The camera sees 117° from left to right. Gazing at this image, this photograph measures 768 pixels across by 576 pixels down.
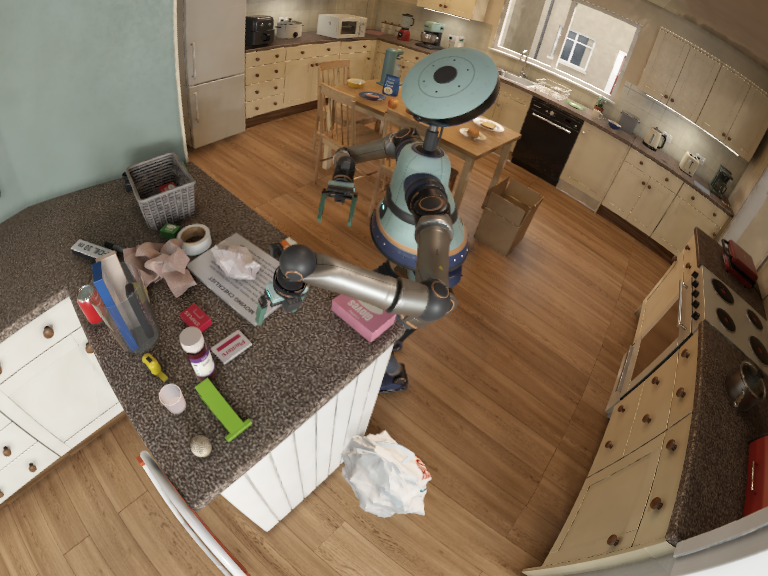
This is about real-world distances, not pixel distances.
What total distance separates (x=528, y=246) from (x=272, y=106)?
2981mm

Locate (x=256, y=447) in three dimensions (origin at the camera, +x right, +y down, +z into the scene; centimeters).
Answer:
(-26.0, 32.5, 68.7)

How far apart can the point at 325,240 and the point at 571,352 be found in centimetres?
180.5

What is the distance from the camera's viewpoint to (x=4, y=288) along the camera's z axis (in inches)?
30.62

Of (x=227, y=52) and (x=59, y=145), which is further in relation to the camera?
(x=227, y=52)

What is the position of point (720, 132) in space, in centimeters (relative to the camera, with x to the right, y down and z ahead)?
(327.6, -151.4, 238.1)

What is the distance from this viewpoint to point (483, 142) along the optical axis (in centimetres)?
235.2

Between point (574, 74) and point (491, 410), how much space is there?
12.225 m

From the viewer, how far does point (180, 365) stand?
30.55 inches

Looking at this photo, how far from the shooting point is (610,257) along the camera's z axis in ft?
9.992

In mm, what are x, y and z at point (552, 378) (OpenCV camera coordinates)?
(999, 536, 2029)

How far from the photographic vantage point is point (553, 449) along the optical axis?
5.612ft

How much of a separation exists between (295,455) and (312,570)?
729mm

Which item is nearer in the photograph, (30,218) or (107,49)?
(107,49)

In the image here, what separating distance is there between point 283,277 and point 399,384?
124.9 centimetres

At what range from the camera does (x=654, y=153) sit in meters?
2.925

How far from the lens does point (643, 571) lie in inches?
26.59

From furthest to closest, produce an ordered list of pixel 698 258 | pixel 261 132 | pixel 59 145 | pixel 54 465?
pixel 261 132, pixel 698 258, pixel 54 465, pixel 59 145

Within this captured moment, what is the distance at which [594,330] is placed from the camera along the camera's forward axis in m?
2.359

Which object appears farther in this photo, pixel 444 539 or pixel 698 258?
pixel 698 258

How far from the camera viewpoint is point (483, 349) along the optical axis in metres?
2.107

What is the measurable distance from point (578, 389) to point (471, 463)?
0.873 m

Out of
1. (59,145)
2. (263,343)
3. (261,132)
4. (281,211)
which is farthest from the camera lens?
(261,132)
